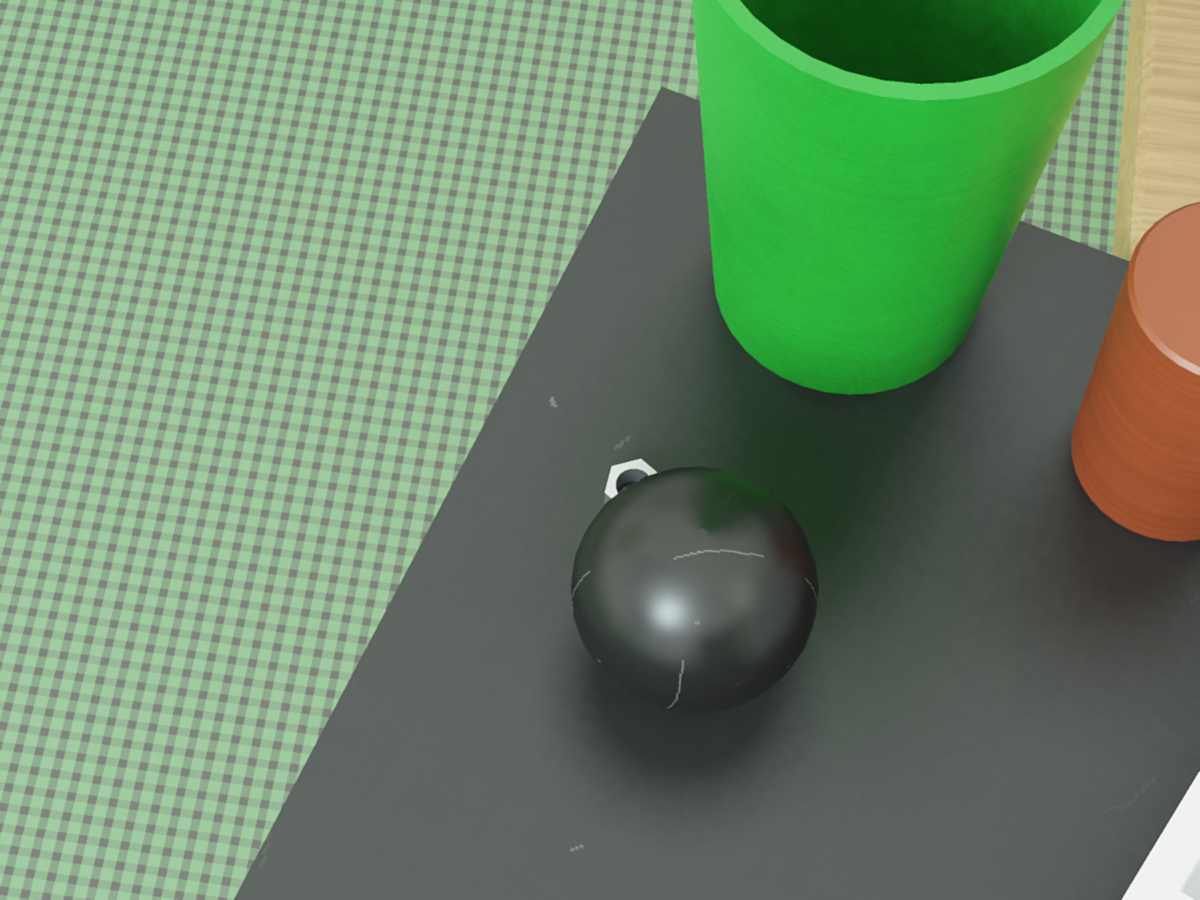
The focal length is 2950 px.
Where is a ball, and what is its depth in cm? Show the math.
Location: (694, 590)
Opposite edges: (572, 573), (816, 606)
Apparent size = √((816 − 572)² + (606 − 573)²) = 246 px
Actual size ≈ 4.2 cm
Depth = focal length × actual size / apparent size = 2950 × 4.2 / 246 = 50.4 cm
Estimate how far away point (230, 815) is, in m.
1.153
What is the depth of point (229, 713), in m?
1.174
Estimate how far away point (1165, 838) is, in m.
0.433
